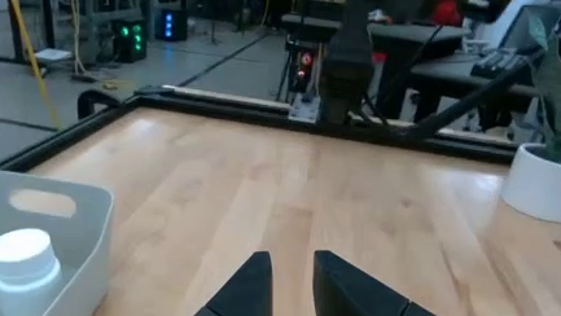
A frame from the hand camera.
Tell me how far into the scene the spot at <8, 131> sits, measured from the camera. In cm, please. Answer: It's 295.6 cm away.
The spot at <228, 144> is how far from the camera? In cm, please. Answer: I'd say 67.9 cm.
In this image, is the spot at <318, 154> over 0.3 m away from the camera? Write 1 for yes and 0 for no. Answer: 1
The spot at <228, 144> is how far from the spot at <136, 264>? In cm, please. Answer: ~33.7 cm
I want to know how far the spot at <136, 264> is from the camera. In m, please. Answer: The spot at <136, 264> sits about 0.367 m away.
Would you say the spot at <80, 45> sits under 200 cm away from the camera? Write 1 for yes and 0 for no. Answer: 0
